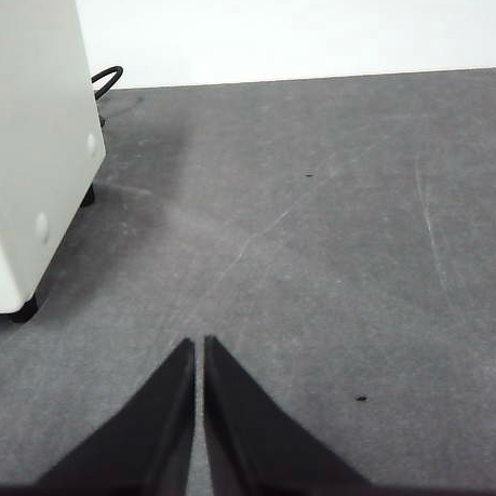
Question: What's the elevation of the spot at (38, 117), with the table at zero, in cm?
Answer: 11.2

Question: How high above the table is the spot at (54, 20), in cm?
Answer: 15.5

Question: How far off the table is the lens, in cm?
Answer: 21.1

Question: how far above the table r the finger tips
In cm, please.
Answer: 11.7

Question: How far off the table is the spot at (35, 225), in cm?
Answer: 6.1

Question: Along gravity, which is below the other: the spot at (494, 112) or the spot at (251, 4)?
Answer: spot at (494, 112)

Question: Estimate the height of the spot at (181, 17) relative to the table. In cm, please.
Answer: 9.3

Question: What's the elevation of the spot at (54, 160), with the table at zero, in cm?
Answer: 8.0

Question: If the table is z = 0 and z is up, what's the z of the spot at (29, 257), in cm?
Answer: 5.0

